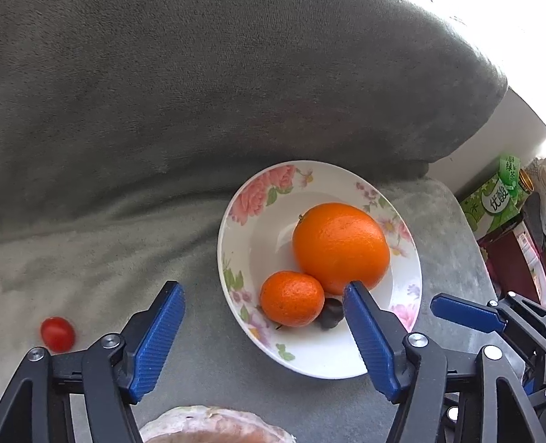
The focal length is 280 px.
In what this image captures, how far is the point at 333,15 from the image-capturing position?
12.6 centimetres

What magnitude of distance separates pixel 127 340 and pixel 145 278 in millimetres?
113

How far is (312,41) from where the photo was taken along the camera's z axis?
0.140 m

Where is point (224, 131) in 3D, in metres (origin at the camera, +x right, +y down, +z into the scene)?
(-0.033, -0.063, 0.186)

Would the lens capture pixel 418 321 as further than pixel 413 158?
No

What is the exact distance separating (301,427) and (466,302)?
0.488 feet

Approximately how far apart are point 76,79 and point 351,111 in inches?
7.73

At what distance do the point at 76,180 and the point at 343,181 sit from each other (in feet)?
0.747

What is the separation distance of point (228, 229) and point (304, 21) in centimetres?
14.2

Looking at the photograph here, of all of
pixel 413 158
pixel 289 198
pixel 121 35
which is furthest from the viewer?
pixel 413 158

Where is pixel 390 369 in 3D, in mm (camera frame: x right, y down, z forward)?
(35, 43, 68)

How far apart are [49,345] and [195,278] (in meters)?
0.119

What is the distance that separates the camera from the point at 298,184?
23.8 cm

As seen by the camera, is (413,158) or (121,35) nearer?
(121,35)

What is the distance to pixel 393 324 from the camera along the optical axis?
85 mm

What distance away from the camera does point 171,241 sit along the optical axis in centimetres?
19.8

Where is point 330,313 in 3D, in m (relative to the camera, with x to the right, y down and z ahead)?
(0.042, 0.068, 0.194)

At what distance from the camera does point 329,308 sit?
0.195 metres

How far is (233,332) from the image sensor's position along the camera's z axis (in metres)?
0.186

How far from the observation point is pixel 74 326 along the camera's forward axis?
147 mm

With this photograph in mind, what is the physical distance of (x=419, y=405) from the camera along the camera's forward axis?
0.050 m

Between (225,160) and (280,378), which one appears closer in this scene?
(280,378)

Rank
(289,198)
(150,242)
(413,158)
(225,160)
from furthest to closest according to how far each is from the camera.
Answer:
(413,158), (289,198), (225,160), (150,242)
